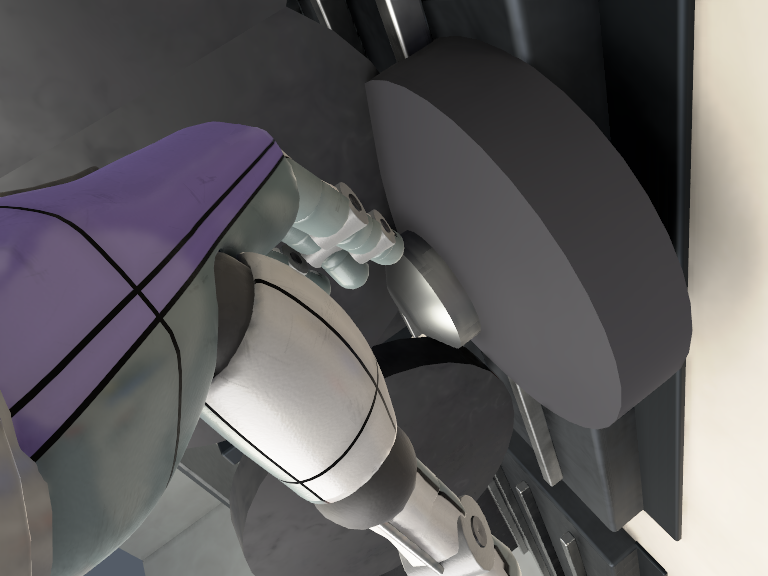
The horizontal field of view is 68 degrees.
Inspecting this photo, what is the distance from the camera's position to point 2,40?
353mm

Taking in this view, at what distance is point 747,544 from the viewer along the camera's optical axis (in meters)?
0.759

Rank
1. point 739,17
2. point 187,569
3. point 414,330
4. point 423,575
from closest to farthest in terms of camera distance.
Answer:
point 423,575
point 739,17
point 414,330
point 187,569

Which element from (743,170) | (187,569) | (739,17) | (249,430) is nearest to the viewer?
(249,430)

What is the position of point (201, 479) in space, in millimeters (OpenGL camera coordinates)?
(-1133, -1189, -3564)

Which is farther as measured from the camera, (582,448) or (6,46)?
(582,448)

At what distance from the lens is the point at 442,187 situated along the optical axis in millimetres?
433

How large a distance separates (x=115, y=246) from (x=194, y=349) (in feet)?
0.053

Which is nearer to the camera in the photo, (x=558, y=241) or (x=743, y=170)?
(x=558, y=241)

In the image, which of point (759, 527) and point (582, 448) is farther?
point (582, 448)

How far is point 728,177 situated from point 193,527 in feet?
22.036

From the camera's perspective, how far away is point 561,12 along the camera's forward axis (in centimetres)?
39.5

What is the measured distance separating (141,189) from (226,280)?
1.8 cm

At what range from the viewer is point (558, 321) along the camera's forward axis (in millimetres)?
412

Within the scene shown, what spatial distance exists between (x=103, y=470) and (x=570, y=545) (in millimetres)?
1465

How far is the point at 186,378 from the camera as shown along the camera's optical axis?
2.88 inches

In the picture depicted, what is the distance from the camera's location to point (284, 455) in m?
0.096

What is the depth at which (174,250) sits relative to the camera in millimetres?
78

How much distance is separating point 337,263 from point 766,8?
291mm

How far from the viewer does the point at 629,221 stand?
1.222 feet

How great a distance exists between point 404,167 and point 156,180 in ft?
1.305

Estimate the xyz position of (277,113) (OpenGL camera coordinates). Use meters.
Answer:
(-0.086, 0.141, -0.464)

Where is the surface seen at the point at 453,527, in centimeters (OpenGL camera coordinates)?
(1.5, -5.2, -12.5)
